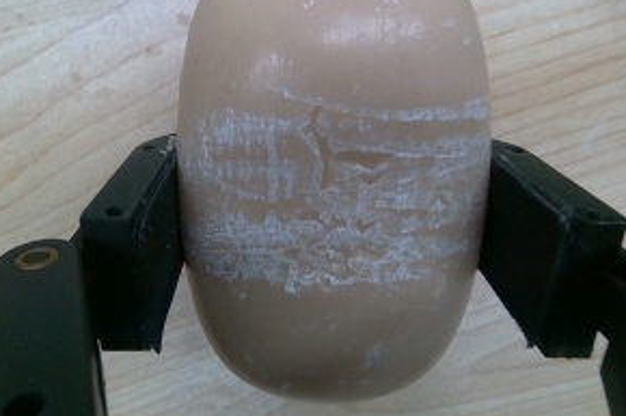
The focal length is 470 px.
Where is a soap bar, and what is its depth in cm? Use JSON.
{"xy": [333, 147], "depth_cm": 6.5}
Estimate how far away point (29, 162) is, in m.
0.130
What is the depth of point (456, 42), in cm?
6.7
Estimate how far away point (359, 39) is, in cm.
6.4
